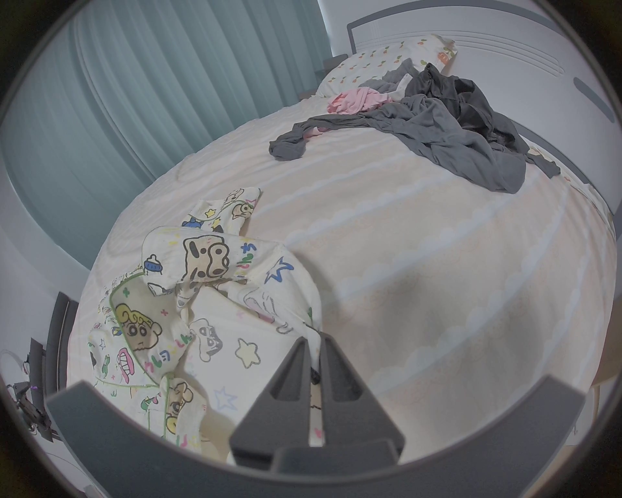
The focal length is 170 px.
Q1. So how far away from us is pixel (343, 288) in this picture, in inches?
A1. Depth: 5.3 in.

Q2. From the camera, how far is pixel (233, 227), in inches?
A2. Roughly 8.1 in.

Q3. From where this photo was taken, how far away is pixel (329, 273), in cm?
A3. Close to 14.7 cm.

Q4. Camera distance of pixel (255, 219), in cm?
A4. 22.3 cm from the camera.

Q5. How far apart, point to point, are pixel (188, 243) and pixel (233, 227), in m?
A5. Best guess: 0.095 m.

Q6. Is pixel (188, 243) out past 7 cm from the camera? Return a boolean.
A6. True

